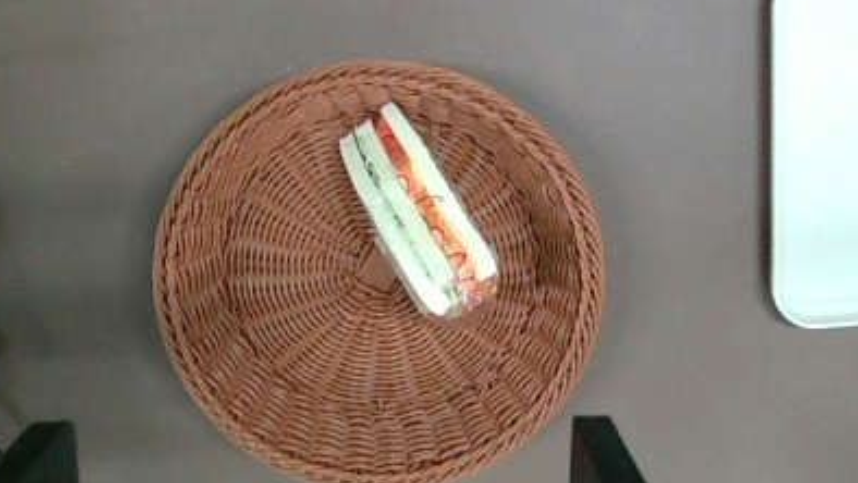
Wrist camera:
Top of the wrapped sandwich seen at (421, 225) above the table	5.3 in
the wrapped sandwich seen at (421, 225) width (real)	2.1 in
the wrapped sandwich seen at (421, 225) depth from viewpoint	19.3 in
